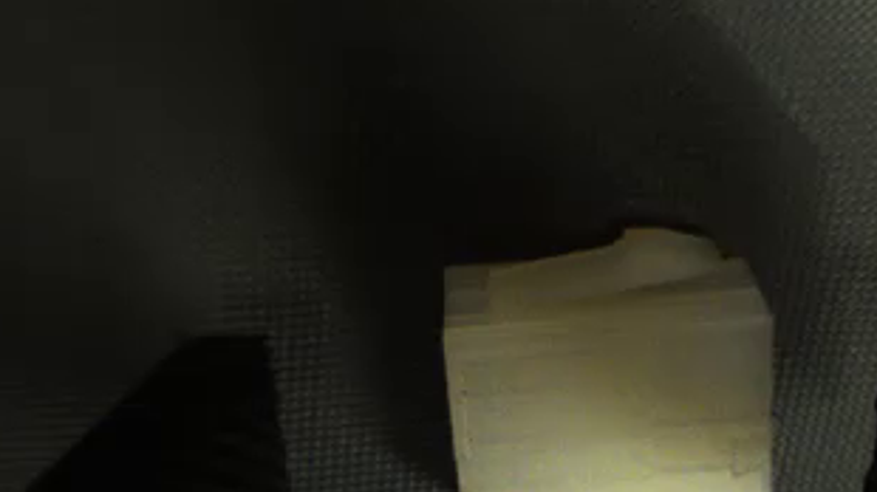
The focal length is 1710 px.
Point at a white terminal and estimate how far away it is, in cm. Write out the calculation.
Position in the image: (612, 422)
Edge pixels: (450, 431), (773, 398)
Apparent size = sqrt((773 - 450)^2 + (431 - 398)^2) = 325 px
True size: about 2.4 cm
Depth = focal length * true size / apparent size = 1710 * 2.4 / 325 = 12.6 cm
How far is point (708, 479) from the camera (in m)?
0.130
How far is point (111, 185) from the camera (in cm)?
14.1
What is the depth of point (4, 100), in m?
0.137
